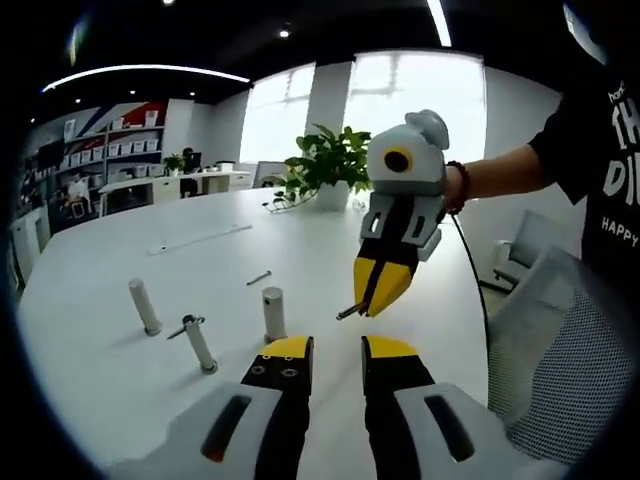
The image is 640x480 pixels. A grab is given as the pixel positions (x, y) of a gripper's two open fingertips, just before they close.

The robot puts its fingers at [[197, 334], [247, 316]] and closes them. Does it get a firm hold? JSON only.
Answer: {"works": false, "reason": "finger_hits_object"}

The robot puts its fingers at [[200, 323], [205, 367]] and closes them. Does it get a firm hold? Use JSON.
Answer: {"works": true}

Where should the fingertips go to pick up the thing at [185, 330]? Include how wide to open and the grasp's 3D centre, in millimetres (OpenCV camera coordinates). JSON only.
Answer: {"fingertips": [[176, 360], [215, 329]], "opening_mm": 52, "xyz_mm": [-119, 87, 141]}

